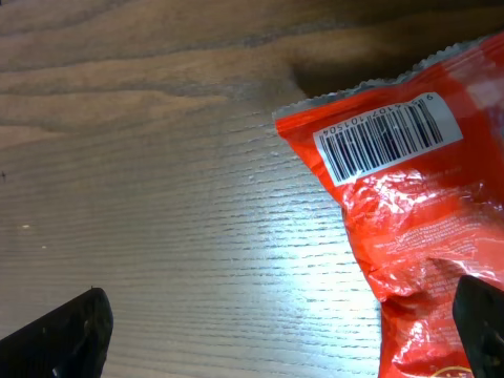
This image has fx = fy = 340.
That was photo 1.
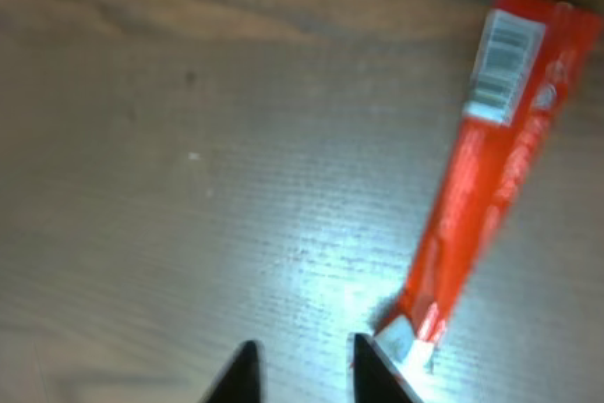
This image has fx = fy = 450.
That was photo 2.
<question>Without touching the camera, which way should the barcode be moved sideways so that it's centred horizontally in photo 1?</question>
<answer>left</answer>
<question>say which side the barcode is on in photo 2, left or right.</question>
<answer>right</answer>
